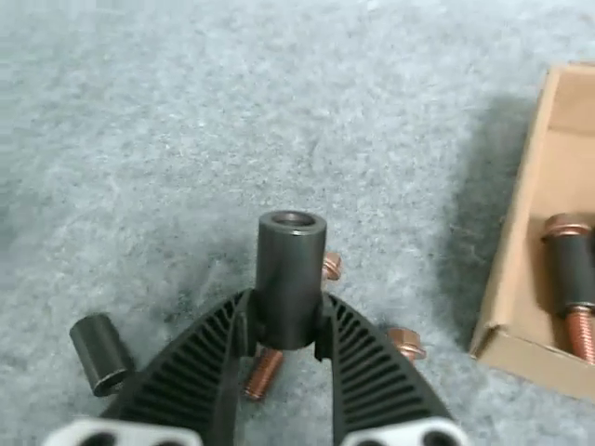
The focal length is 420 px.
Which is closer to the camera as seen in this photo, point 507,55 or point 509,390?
point 509,390

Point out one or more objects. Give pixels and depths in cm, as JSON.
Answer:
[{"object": "black sleeve", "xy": [290, 251], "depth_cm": 11.3}, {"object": "spare sleeve", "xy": [100, 353], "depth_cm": 18.6}, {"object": "copper bolt", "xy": [264, 373], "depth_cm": 17.9}]

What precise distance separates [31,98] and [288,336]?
0.311 metres

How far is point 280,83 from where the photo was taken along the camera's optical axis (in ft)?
0.966

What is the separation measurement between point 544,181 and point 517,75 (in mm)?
89

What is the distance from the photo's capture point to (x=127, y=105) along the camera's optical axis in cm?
29.9

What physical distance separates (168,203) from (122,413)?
0.182 m

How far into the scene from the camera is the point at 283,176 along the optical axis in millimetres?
247

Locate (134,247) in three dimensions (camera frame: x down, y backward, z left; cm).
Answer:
(1.3, -22.9, 9.5)

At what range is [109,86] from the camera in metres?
0.314

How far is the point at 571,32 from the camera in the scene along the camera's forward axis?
11.39 inches

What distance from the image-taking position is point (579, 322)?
16.9 cm

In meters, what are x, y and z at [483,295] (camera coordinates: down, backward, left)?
(0.033, -0.193, -0.080)

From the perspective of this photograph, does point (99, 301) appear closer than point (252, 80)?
Yes

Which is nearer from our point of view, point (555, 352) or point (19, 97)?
point (555, 352)

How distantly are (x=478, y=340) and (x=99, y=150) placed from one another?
251mm

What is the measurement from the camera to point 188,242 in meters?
0.227

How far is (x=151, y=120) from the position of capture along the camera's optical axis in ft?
0.943
